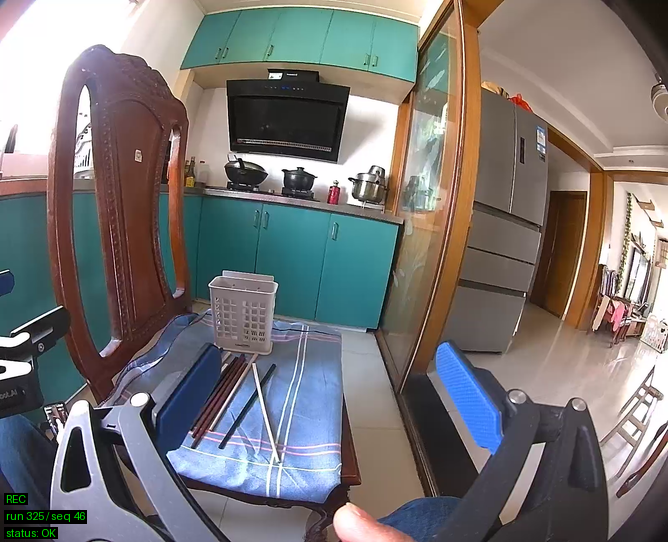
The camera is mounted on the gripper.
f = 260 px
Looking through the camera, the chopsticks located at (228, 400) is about 1.3 ft away.
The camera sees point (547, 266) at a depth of 9.5 ft.
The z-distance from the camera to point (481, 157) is 4.2 ft.
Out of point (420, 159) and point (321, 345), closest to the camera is point (321, 345).
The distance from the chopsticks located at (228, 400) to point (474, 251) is 5.0 ft.
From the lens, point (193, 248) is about 4.9 ft away.
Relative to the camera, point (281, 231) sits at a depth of 5.1 ft.
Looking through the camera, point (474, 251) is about 4.6 ft away.
